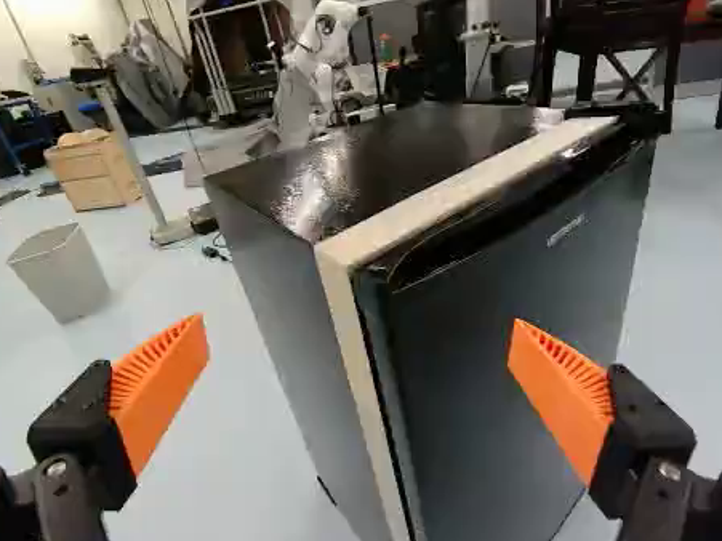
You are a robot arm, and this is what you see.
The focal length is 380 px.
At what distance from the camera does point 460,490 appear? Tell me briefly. 45.3 cm, roughly.
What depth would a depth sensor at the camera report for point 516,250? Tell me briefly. Looks like 34.5 cm.
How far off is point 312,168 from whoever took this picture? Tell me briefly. 50.0 cm from the camera.
